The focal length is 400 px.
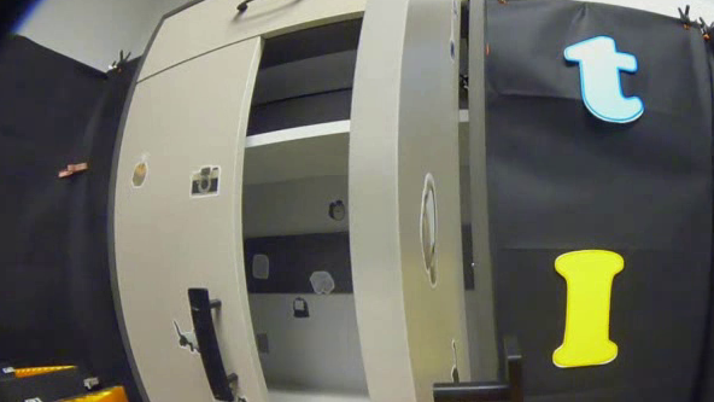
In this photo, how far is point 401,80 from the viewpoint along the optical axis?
0.518 ft

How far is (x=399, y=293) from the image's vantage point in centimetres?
14.3

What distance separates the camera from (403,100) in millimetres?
160

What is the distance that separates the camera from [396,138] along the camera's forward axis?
0.152 meters

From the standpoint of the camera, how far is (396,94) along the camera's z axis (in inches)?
6.14

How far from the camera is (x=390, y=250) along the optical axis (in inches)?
5.81

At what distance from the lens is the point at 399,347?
139 millimetres
